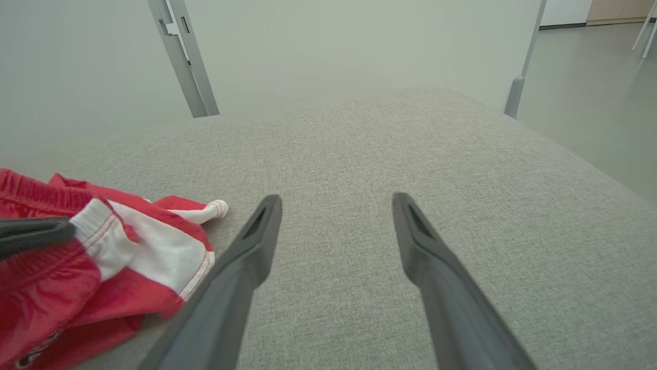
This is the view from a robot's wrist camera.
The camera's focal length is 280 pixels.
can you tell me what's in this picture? a gripper's two grey fingers reach over a light grey textured surface, with a red and white garment bunched up on the left and pale panels behind.
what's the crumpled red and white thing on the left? it looks like a piece of clothing made of red and white fabric.
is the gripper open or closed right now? it's open, with a clear gap between the two fingers.
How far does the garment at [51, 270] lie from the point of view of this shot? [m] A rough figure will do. ~0.13 m
